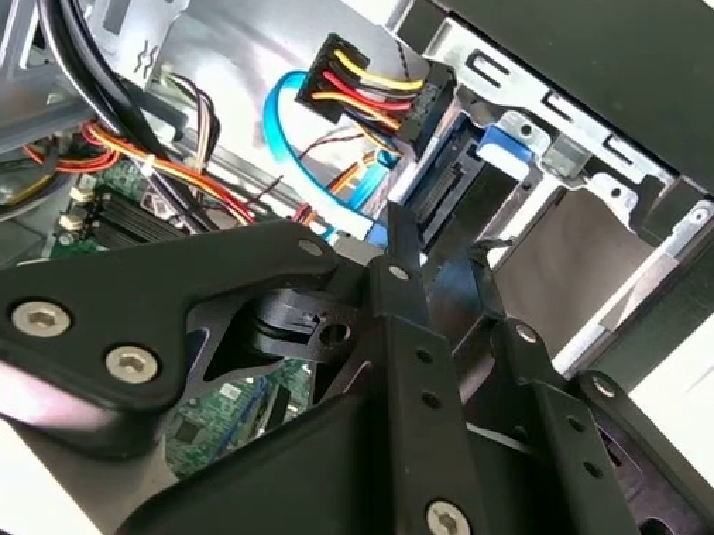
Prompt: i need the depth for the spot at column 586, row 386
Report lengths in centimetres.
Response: 11.1 cm.

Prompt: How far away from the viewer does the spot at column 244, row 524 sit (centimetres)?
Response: 6.0 cm.

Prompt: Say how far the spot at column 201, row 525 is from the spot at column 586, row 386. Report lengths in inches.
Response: 3.3 in.

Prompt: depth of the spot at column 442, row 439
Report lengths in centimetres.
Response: 7.4 cm.

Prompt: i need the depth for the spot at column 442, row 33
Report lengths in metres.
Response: 0.150 m.

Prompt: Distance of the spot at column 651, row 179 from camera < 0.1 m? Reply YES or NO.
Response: NO.

